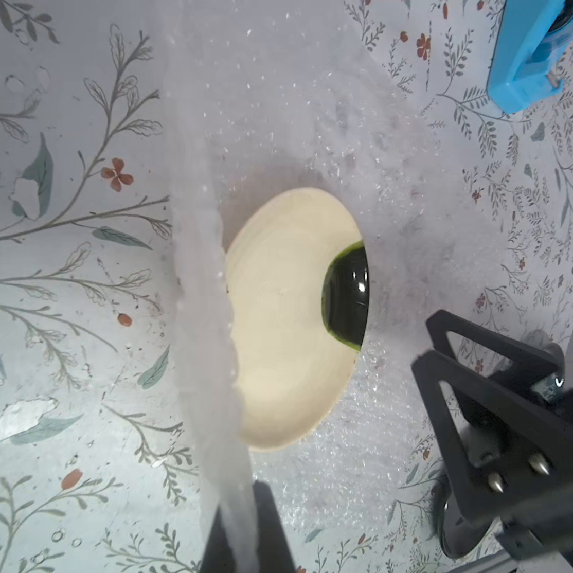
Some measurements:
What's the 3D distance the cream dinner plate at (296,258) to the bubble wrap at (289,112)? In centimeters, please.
Around 8.3 cm

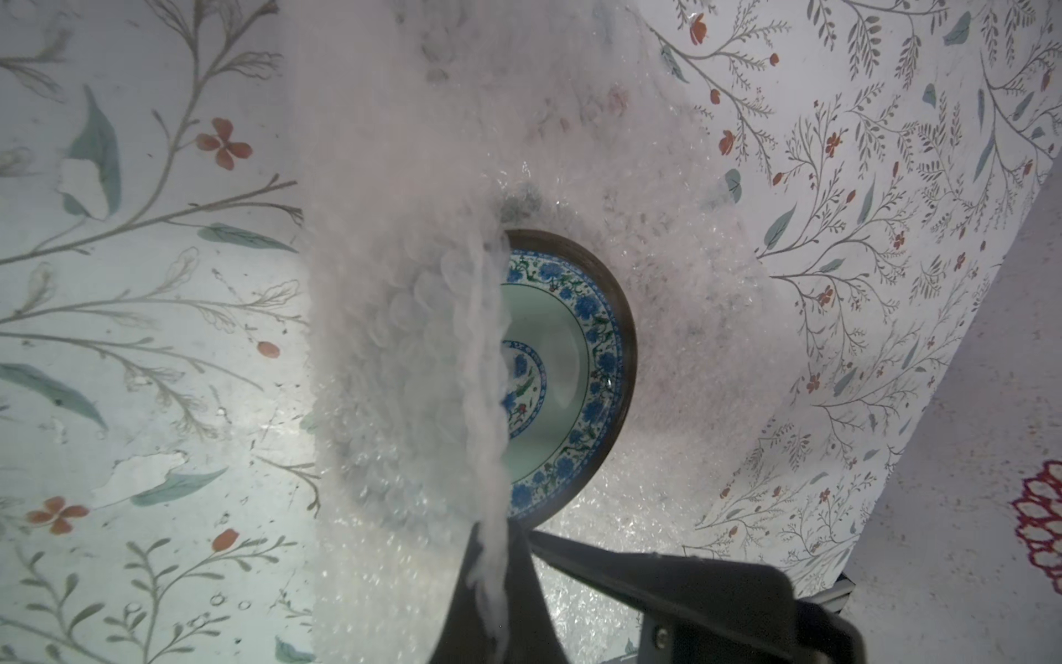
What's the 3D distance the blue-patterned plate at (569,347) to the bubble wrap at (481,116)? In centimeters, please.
Around 10.8 cm

